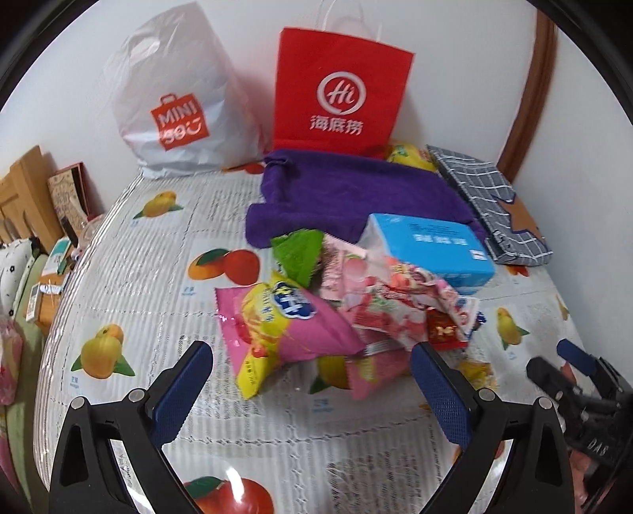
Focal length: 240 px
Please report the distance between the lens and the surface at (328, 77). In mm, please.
Estimated at 308 mm.
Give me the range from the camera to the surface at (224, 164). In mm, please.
386 mm, roughly.
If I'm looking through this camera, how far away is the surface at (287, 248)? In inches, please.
Roughly 9.3 in.
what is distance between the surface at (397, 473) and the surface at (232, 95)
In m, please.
Estimated: 0.512 m.
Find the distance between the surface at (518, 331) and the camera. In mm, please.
Depth: 248 mm.
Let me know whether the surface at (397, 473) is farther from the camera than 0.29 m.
no
